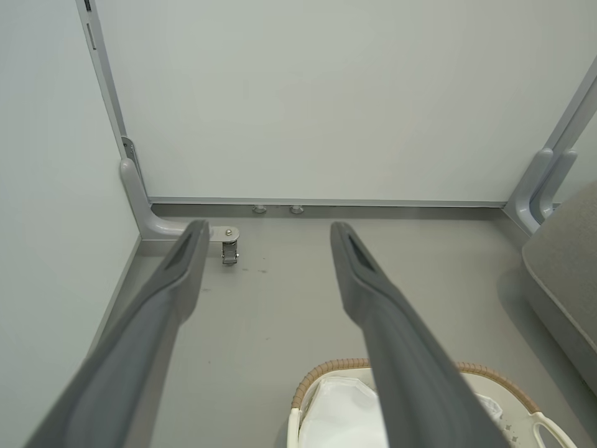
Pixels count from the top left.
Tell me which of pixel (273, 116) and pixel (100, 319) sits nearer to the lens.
pixel (100, 319)
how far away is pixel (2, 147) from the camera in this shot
24.8 cm
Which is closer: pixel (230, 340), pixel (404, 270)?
pixel (230, 340)
